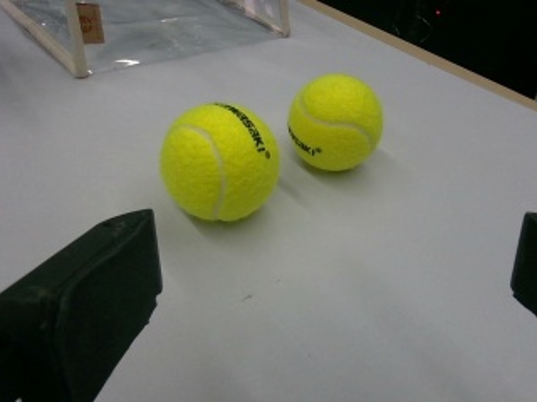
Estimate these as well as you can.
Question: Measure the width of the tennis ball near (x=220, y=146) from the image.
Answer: 6.0 cm

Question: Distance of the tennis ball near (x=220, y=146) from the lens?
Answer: 17.9 cm

